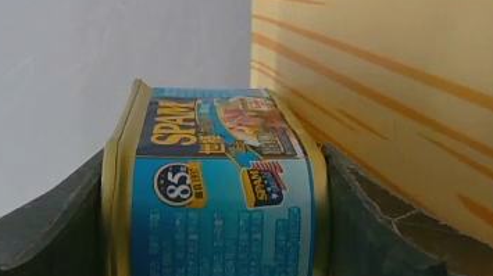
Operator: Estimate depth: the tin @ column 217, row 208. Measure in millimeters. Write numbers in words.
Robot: One hundred fifteen millimetres.
